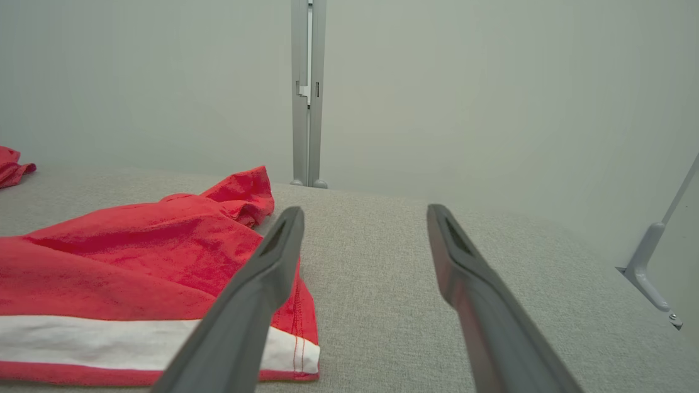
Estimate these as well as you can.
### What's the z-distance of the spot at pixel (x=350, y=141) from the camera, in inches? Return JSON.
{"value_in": 32.4}

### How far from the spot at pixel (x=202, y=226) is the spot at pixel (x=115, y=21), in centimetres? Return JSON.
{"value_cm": 79.8}

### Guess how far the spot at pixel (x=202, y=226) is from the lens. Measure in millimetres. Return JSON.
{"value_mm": 279}

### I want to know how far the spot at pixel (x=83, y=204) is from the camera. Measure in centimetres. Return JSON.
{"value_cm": 41.3}

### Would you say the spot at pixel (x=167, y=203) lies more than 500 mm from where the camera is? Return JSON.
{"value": false}

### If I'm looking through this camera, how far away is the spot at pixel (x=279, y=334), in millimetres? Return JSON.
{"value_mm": 231}

